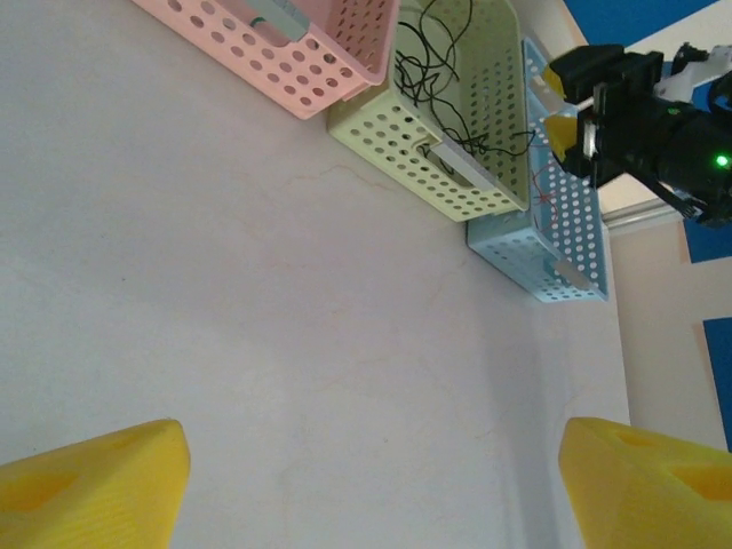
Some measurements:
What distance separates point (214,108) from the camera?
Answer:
Approximately 30.7 centimetres.
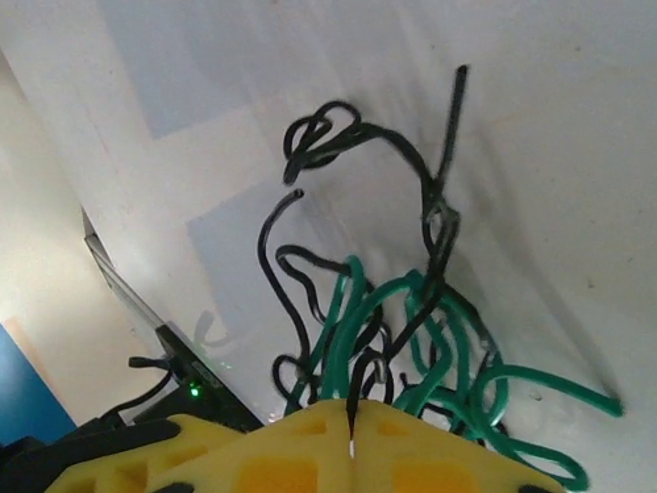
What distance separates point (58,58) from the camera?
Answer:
Approximately 30.5 centimetres.
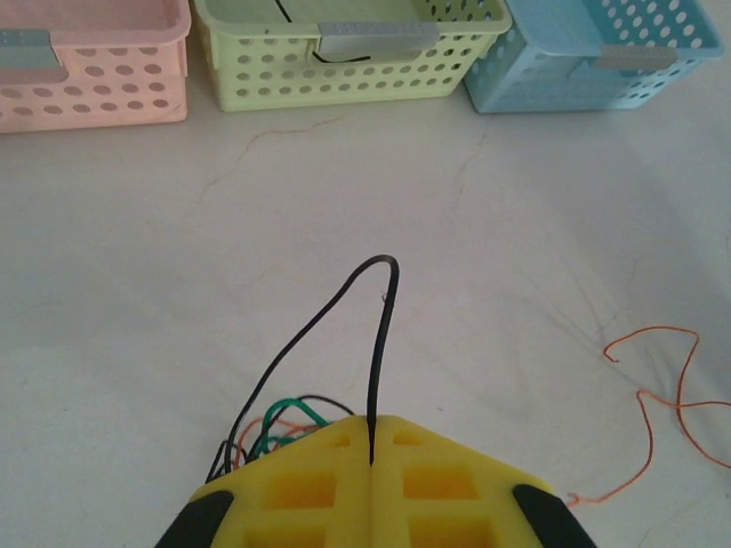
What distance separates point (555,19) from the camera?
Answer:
Approximately 45.5 centimetres.
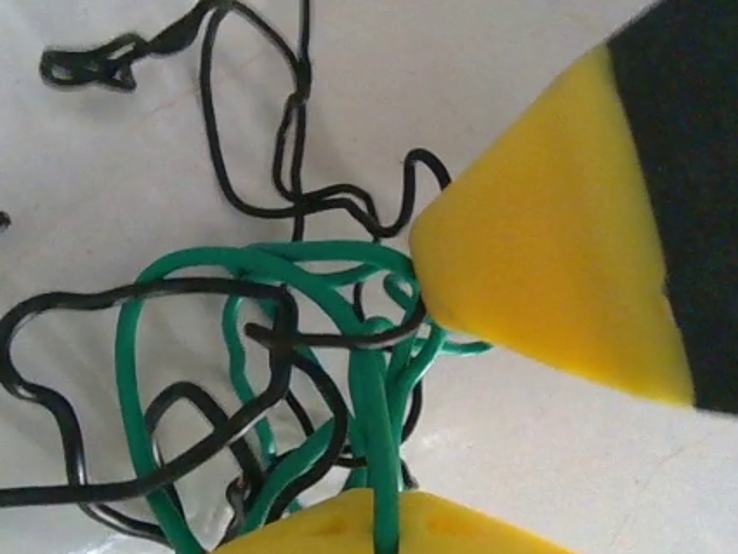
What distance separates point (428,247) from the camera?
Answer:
Approximately 9.2 centimetres.
